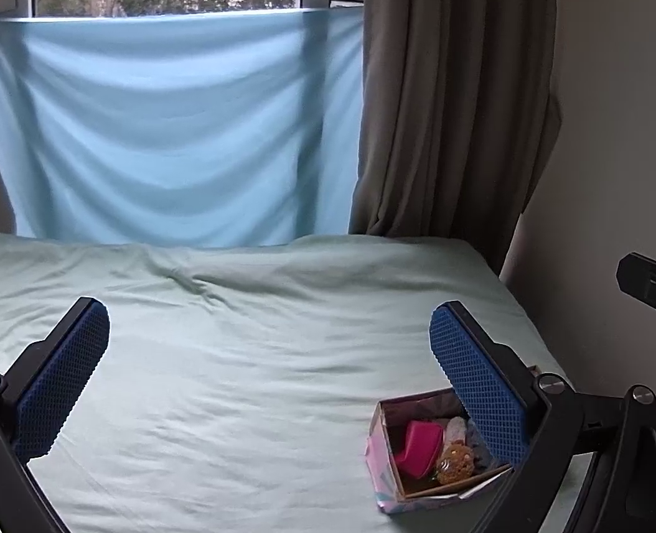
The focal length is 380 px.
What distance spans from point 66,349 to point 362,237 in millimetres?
962

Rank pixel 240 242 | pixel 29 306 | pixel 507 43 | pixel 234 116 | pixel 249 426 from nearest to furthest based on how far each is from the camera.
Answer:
pixel 249 426
pixel 29 306
pixel 507 43
pixel 234 116
pixel 240 242

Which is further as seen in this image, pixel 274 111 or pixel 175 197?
pixel 175 197

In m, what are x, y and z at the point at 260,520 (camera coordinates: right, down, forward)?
(-0.082, 0.393, 0.483)

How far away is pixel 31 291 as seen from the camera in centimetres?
74.6

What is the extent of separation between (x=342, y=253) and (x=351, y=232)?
7.19 inches

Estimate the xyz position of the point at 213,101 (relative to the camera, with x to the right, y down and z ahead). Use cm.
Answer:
(-31.9, -46.1, 97.2)

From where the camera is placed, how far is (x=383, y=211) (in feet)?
3.351

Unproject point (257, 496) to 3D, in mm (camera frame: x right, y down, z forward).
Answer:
(-93, 368, 517)

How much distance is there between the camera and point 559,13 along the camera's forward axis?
745 mm

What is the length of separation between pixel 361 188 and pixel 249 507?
805 mm

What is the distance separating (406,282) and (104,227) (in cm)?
97.6

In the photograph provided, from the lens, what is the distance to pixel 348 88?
1.019 m

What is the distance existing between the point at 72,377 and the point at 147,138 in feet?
3.605

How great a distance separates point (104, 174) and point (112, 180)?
0.031 m

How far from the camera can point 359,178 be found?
3.305 feet

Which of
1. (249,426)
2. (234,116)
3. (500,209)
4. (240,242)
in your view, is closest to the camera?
(249,426)

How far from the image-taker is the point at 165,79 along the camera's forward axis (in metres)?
0.906

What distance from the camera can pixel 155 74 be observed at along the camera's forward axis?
0.891 m

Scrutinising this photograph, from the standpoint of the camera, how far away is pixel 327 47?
3.092 ft

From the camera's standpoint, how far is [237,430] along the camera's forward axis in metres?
0.610

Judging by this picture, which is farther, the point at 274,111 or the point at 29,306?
the point at 274,111

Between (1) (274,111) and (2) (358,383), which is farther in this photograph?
(1) (274,111)
